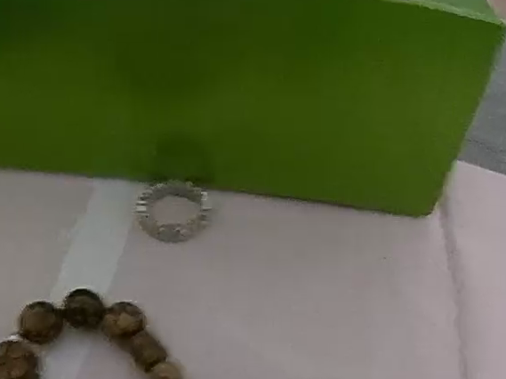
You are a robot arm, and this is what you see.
If the image were mirrored left to right before planning, on which side, right or left, would the jewelry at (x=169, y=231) appear?

right

In a 1x2 grid whose cells are indexed by decreasing x, which cell contains the jewelry, column 0 or column 1?

column 1

